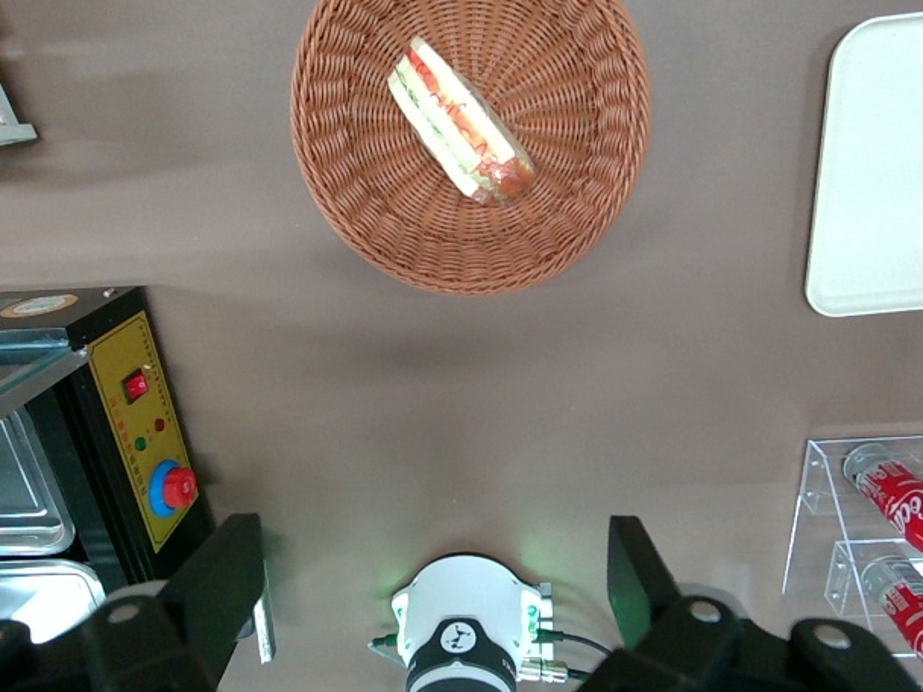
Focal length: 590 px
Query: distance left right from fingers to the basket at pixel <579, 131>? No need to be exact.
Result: right 10 centimeters
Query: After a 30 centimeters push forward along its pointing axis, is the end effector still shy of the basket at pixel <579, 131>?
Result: yep
